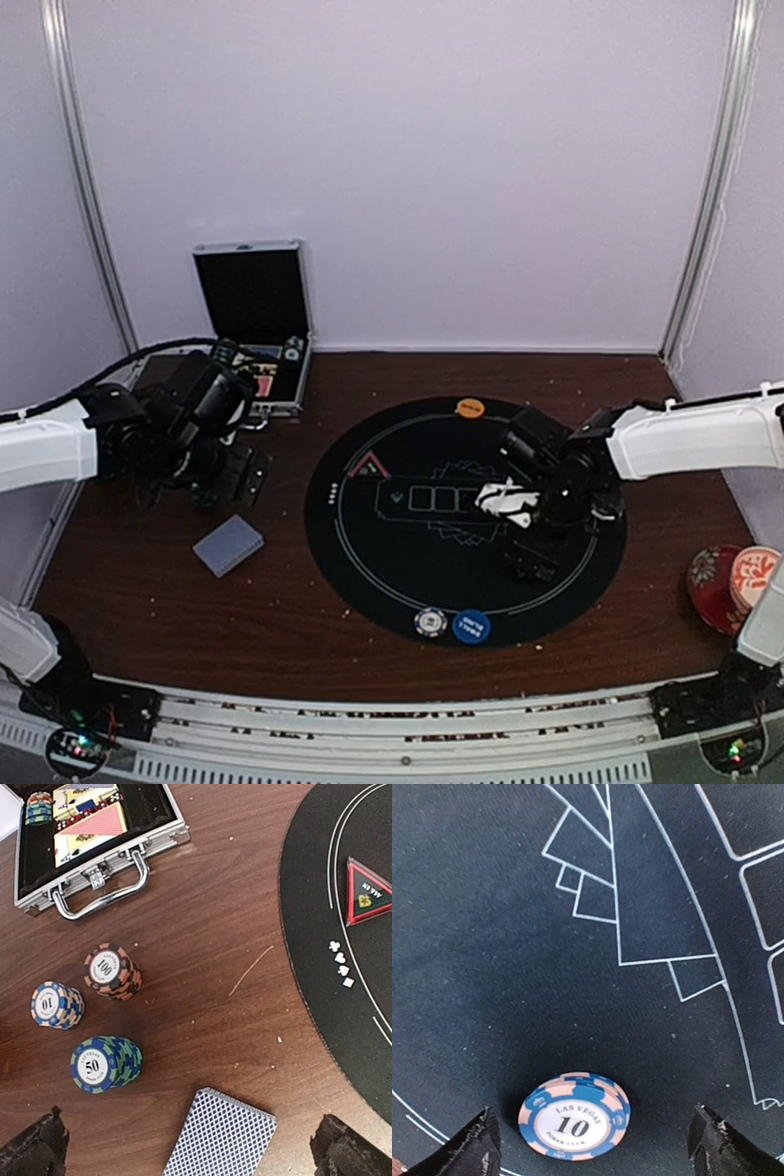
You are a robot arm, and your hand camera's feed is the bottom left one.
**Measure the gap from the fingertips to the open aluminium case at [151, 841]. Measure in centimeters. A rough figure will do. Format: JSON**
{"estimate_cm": 27}

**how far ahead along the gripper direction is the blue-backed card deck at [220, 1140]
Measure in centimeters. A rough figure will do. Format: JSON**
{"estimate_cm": 7}

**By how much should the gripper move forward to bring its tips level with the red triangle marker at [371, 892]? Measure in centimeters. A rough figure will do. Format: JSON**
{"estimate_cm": 18}

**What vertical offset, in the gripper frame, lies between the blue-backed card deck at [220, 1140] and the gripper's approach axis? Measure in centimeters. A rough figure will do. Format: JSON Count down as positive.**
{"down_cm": 11}

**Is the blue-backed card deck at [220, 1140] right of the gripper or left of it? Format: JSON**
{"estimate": "right"}

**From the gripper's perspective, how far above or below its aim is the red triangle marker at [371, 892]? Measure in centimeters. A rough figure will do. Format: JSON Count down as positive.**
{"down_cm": -6}

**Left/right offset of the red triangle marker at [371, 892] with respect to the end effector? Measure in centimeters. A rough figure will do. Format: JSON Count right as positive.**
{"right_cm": 16}

